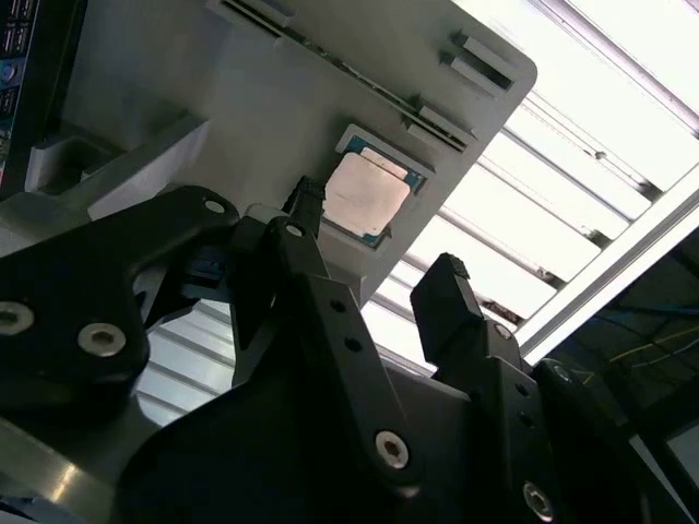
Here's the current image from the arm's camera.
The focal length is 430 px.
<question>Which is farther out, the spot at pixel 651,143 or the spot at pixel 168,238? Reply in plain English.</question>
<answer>Looks like the spot at pixel 651,143.</answer>
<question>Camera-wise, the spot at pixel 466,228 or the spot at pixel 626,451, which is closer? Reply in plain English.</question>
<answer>The spot at pixel 626,451 sits closer.</answer>
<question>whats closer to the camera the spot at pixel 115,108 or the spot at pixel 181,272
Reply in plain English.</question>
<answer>Closer: the spot at pixel 181,272</answer>
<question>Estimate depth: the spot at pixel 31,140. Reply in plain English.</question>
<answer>242 millimeters, roughly.</answer>
